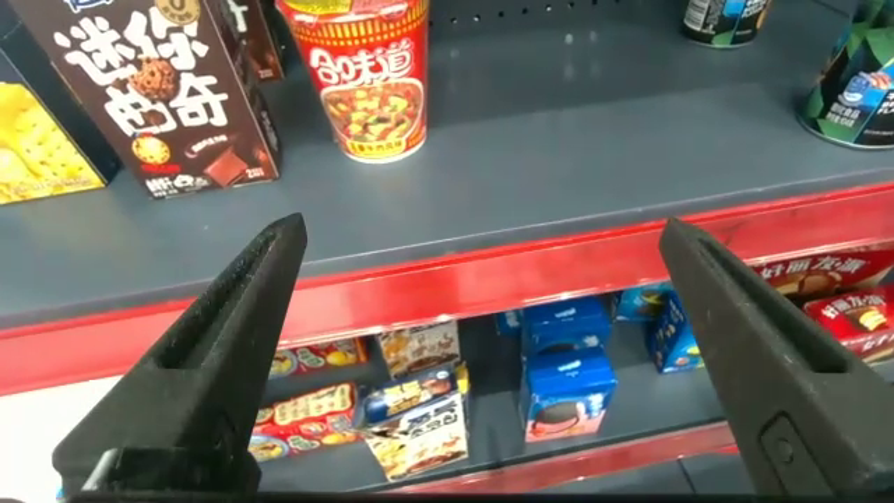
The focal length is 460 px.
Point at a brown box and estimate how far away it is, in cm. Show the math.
Position in the image: (154, 91)
Opposite edges: (96, 122), (234, 24)
Span in the image = √((234 - 96)² + (122 - 24)²) = 169 px
True span ≈ 10.0 cm
Depth = focal length · true span / span in the image = 460 · 10.0 / 169 = 27.2 cm
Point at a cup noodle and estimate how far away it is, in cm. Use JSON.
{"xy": [366, 77], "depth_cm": 27.0}
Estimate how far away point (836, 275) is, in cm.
60.0
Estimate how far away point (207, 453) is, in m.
0.07
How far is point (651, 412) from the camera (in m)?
0.58
